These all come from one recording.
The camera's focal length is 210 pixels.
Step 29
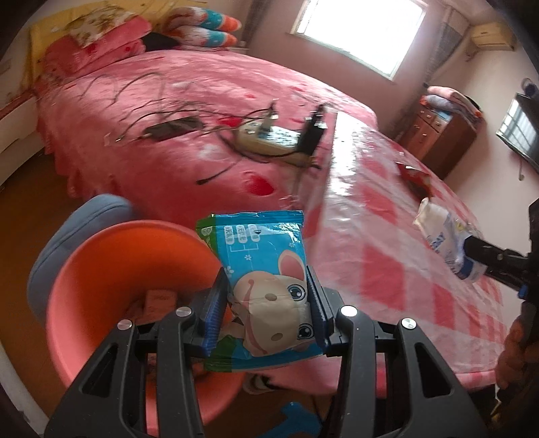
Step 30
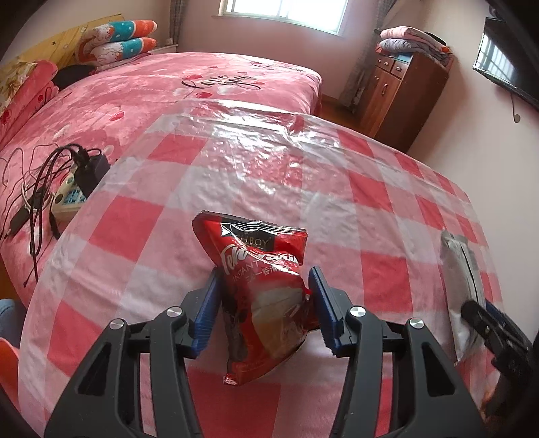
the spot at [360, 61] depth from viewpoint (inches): 62.1
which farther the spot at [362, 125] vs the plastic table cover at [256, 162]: spot at [362, 125]
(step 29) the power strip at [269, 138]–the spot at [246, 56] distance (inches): 69.4
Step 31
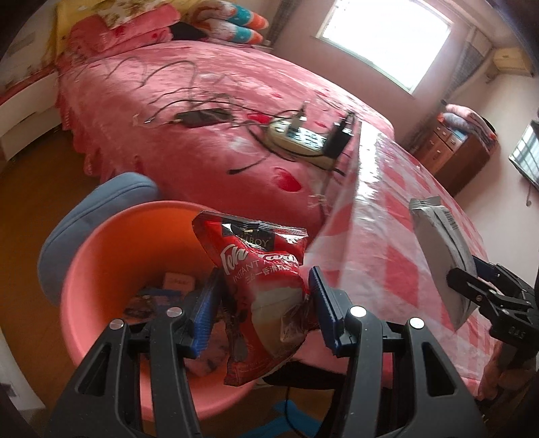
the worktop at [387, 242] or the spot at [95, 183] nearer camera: worktop at [387, 242]
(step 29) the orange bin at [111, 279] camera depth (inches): 8.0
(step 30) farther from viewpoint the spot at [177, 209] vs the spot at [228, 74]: spot at [228, 74]
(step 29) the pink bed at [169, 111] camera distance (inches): 16.8
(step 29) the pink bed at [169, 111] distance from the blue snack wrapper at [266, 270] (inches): 19.8
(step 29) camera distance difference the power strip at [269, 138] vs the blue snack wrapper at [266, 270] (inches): 11.9
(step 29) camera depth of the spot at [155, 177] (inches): 12.1
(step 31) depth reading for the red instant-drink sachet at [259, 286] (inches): 3.6
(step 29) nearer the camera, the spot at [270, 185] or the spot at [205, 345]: spot at [205, 345]
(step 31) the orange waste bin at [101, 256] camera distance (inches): 6.4
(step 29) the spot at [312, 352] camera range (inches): 3.5
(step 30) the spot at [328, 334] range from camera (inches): 2.7
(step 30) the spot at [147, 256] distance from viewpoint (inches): 5.2
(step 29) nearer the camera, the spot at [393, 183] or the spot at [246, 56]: spot at [393, 183]
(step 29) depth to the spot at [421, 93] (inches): 63.7
